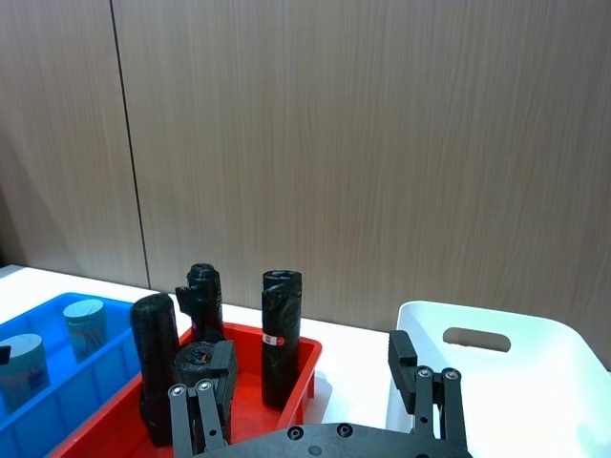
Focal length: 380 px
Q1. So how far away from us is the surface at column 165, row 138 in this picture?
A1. roughly 63.6 centimeters

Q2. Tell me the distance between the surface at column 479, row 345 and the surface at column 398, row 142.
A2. roughly 33.2 centimeters

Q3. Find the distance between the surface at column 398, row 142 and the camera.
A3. roughly 52.4 centimeters

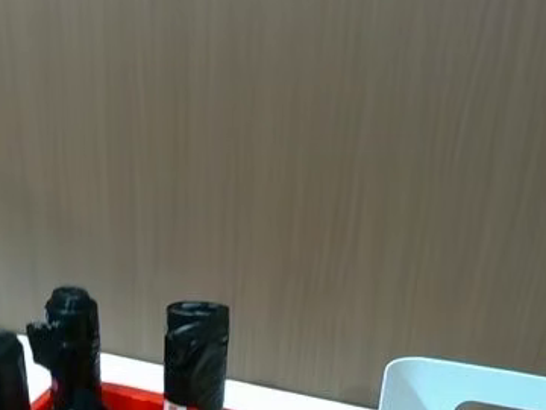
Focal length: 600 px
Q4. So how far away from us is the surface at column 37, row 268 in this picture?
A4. roughly 66.9 centimeters

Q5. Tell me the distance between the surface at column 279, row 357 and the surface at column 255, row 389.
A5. roughly 4.6 centimeters

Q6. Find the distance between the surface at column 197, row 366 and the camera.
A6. roughly 40.6 centimeters

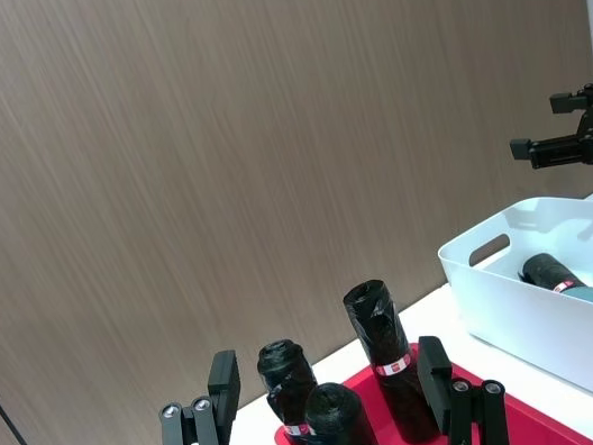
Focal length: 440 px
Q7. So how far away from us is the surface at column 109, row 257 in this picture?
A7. roughly 48.9 centimeters

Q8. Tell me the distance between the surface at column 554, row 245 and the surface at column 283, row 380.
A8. roughly 44.2 centimeters

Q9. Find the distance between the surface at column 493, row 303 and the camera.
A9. roughly 47.6 centimeters

